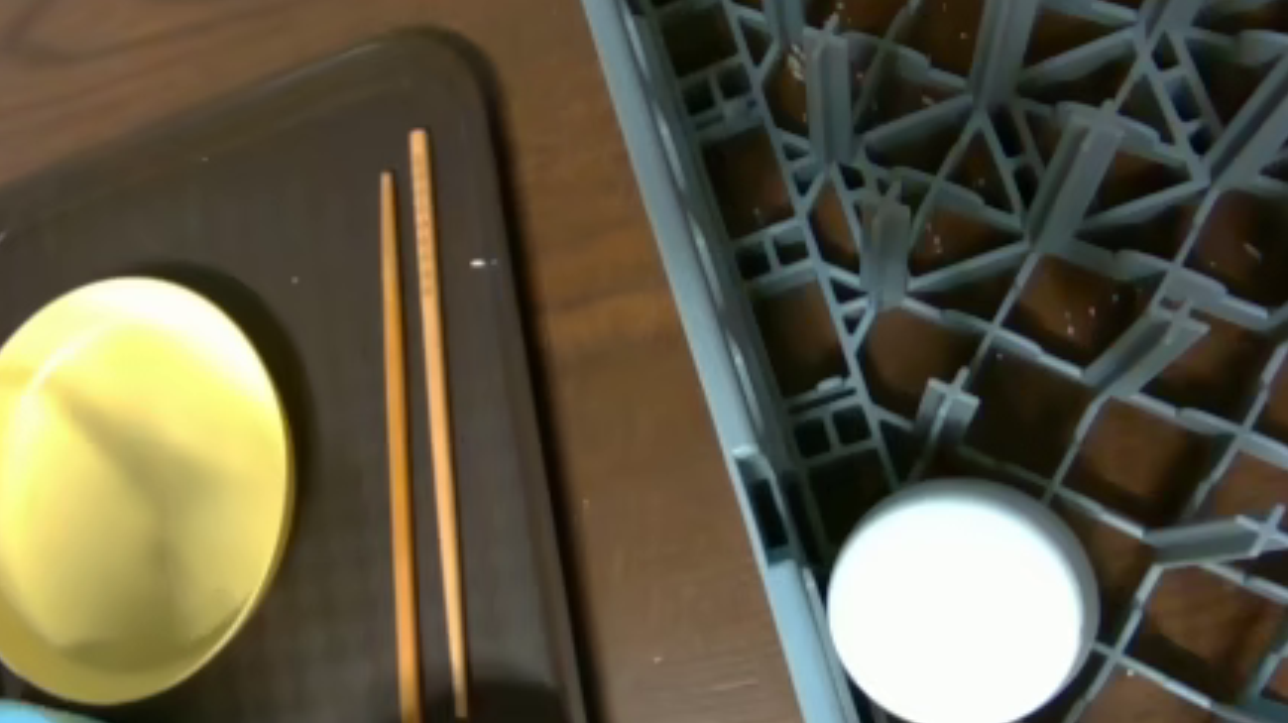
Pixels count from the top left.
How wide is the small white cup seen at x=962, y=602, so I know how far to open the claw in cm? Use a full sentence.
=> In reality, the small white cup seen at x=962, y=602 is 6cm wide.
